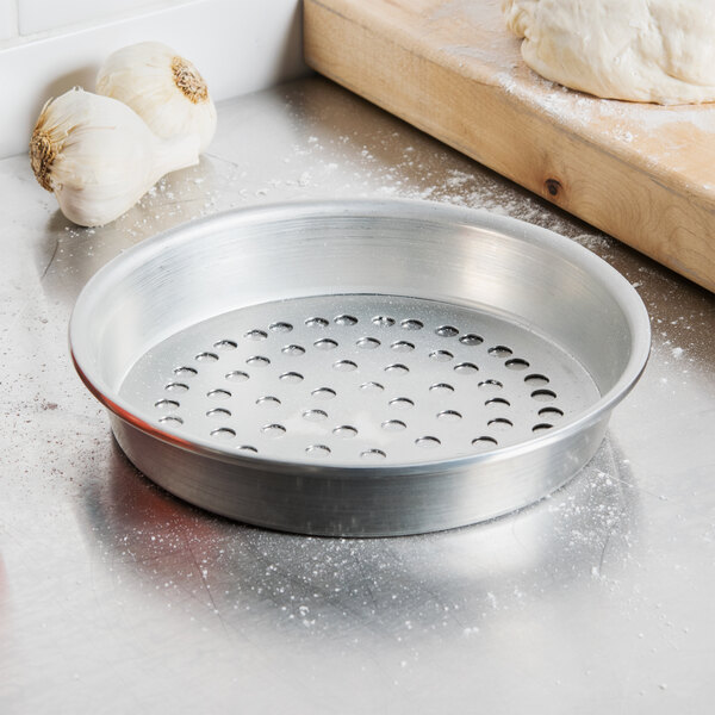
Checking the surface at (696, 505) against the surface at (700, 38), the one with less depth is the surface at (696, 505).
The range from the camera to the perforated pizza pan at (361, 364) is 639mm.
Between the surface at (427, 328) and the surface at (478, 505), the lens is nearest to the surface at (478, 505).
